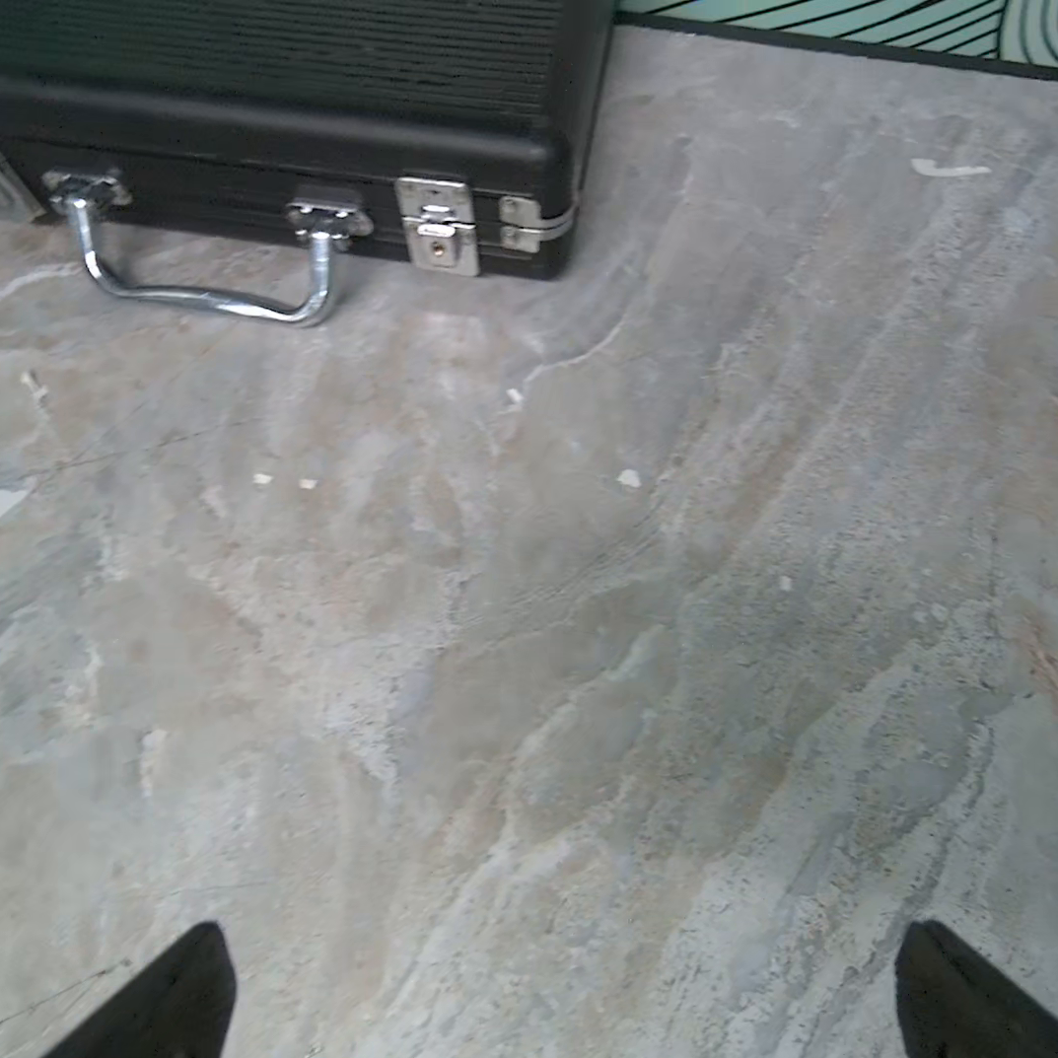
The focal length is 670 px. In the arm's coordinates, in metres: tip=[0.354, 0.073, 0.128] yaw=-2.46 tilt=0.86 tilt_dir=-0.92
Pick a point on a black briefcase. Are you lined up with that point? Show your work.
Black briefcase: at (218, 91)
Going straight down, the gripper lands at: (540, 921)
Offset right in the image: about -0.123 m
Offset up in the image: about 0.264 m
Image right, in the arm's axes = (cos(yaw), sin(yaw)) = (cos(-2.46), sin(-2.46)) = (-0.777, -0.630)
Image up, in the arm's axes = (-sin(yaw), cos(yaw)) = (0.630, -0.777)
Move = offset right * image right + offset up * image up = -0.123 * (-0.777, -0.630) + 0.264 * (0.630, -0.777) = (0.262, -0.128) m
New position = tip + move = (0.354, 0.073) + (0.262, -0.128) = (0.616, -0.055) m
Distance to move = sqrt(0.262^2 + (-0.128)^2) = 0.292 m
Lined up (within 0.02 m)? 0.292 >= 0.02, so no
